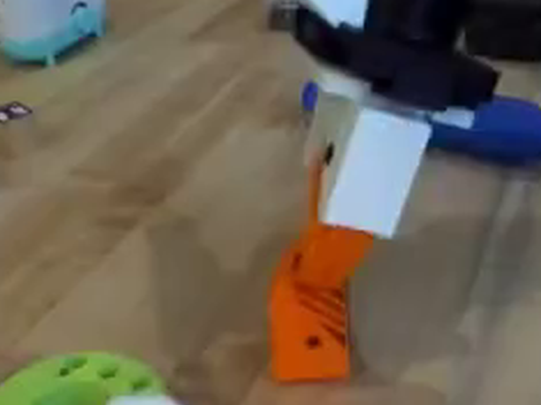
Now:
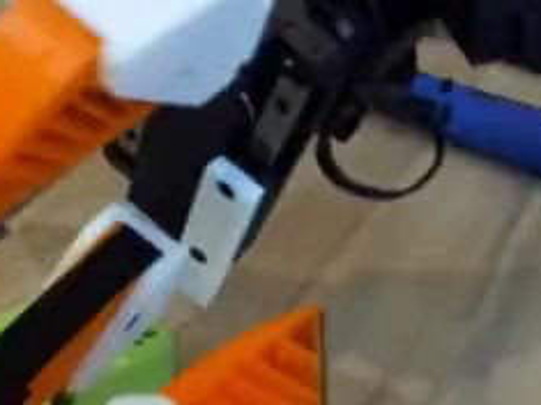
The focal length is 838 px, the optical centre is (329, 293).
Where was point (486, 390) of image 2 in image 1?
[483, 388]
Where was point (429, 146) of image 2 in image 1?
hidden
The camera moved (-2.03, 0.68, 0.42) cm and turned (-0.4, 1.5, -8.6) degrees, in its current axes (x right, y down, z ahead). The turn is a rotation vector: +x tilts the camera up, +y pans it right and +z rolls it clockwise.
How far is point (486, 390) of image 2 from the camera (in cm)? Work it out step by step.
Match in image 1: (483, 388)
Lens distortion: small
Corrected for the turn = (483, 388) rotated by (0.4, -1.5, 8.6) degrees = (445, 402)
Shift in x = 445 − 486 = -41 px
Pixels from centre = 445 − 329 = 116 px
Depth = (focal length × move right − pixels from centre × move ahead) ÷ shift = (838 × (-2.03) − 116 × 0.42) ÷ (-41) = (-1701.14 − 48.72) ÷ (-41) = -1749.86 ÷ (-41) = 42.7 cm
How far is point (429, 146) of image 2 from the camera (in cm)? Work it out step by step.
Match in image 1: hidden, so can't triangulate
Depth ≈ 64.2 cm
